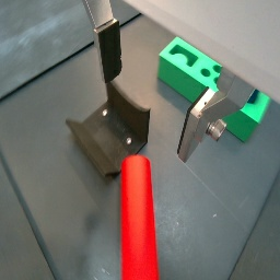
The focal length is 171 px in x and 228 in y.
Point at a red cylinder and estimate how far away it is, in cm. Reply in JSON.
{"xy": [138, 221], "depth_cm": 23.3}
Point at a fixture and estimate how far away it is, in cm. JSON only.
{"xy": [112, 129], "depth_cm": 35.0}
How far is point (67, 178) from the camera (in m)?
0.31
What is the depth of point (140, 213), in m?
0.24
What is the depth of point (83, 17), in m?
0.47
